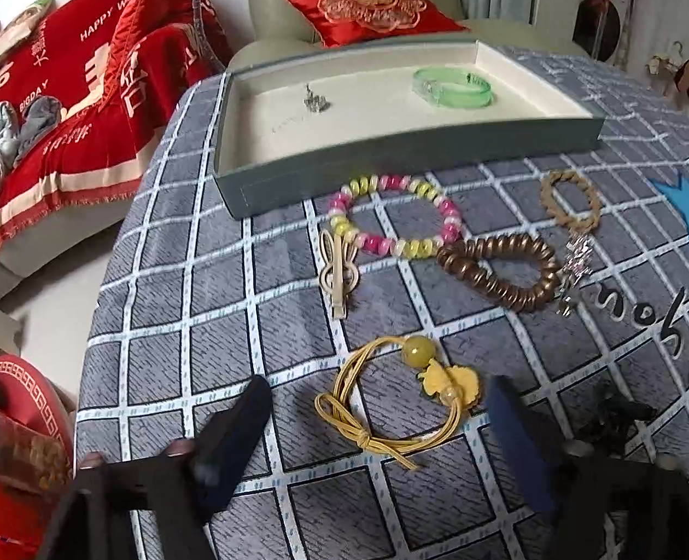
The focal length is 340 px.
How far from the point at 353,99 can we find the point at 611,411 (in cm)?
29.9

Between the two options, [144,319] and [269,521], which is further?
[144,319]

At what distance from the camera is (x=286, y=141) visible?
243 mm

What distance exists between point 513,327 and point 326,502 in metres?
0.109

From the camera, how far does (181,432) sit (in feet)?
0.426

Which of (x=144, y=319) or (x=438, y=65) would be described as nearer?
(x=144, y=319)

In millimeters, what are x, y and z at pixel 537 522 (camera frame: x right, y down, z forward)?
(70, 92, 87)

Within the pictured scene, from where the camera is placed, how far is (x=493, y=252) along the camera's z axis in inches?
6.06

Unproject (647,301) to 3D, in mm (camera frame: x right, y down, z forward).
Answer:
(168, 11, 132)

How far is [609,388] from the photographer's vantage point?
112 mm

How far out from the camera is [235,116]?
0.268 metres

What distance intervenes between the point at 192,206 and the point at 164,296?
76 millimetres

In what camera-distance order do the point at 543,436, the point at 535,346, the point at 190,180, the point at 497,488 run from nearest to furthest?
the point at 543,436 < the point at 497,488 < the point at 535,346 < the point at 190,180

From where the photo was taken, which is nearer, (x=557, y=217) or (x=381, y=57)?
(x=557, y=217)

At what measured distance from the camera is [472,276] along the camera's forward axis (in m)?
0.139

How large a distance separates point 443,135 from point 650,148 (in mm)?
266

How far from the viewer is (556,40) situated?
0.652 meters

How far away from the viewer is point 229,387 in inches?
5.53

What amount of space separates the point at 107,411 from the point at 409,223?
0.193 metres

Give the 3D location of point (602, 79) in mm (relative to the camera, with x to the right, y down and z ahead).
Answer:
(387, -320, 338)

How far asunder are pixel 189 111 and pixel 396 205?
28.4 centimetres

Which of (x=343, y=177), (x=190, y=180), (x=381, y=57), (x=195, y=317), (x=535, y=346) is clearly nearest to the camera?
(x=535, y=346)

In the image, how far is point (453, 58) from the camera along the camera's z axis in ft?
1.071
